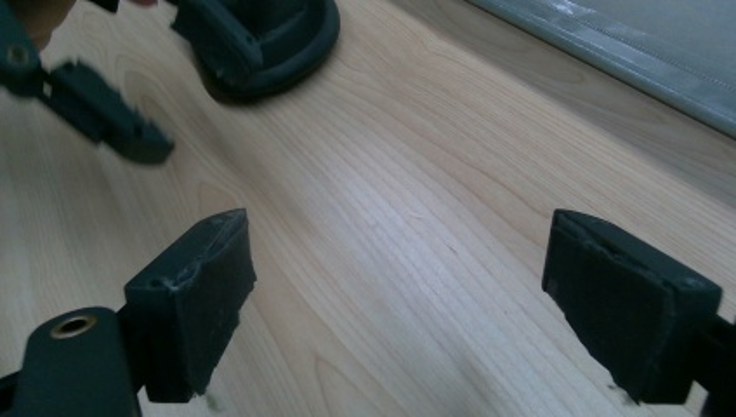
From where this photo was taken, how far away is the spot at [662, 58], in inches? About 9.0 inches from the camera.
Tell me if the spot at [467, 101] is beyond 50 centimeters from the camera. No
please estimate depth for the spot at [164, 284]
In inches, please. About 2.5 inches from the camera.
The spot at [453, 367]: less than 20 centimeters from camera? Yes
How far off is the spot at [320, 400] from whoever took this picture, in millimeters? Roughly 157 millimeters.
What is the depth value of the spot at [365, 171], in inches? I'd say 8.5 inches.
